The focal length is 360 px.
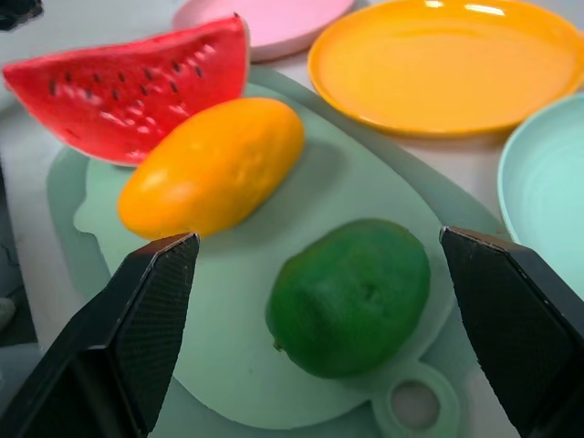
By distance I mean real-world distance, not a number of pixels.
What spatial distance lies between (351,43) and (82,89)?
220mm

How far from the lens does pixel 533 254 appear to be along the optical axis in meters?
0.074

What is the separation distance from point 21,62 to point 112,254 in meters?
0.127

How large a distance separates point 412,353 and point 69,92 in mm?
241

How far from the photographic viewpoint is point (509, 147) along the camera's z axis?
0.190 meters

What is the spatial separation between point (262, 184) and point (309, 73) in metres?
0.132

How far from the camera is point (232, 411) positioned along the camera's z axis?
150 millimetres

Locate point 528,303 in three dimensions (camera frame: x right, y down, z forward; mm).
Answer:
(44, 16, 65)

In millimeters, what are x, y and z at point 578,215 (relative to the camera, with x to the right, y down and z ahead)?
(145, -1, 176)

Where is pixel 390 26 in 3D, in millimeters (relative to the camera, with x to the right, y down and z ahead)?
(94, -174, 325)

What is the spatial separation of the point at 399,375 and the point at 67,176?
263 mm

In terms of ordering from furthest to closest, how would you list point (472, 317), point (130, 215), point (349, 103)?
point (349, 103), point (130, 215), point (472, 317)

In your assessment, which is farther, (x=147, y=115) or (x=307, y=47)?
(x=307, y=47)

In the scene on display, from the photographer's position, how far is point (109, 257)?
21.4 cm

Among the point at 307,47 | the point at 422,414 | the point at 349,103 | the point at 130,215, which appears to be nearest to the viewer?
the point at 422,414

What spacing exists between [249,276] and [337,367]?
0.256 ft

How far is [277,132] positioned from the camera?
0.619 feet

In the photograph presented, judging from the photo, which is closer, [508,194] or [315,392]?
[315,392]

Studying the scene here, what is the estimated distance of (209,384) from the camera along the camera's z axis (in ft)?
0.519

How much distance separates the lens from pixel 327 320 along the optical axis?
0.121 metres

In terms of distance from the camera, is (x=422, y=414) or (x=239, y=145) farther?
(x=239, y=145)

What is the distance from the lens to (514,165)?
7.55 inches

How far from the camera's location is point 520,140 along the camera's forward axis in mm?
197
